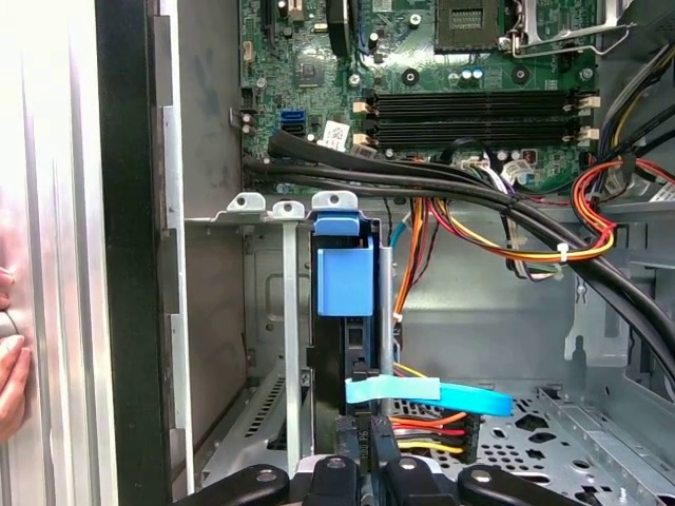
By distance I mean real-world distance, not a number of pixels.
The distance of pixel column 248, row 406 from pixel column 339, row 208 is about one hundred fifty-nine millimetres.
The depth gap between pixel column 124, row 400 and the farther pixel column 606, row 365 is one hundred one millimetres.
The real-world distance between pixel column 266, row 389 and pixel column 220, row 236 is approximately one hundred eight millimetres.
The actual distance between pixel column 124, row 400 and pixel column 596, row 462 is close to two hundred thirty-four millimetres.
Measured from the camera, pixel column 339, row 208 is one hundred fifty-seven millimetres away.
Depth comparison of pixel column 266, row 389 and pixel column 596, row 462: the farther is pixel column 266, row 389.
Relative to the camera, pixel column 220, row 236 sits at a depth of two hundred seventy millimetres.
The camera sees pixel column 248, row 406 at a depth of two hundred fifty-six millimetres.
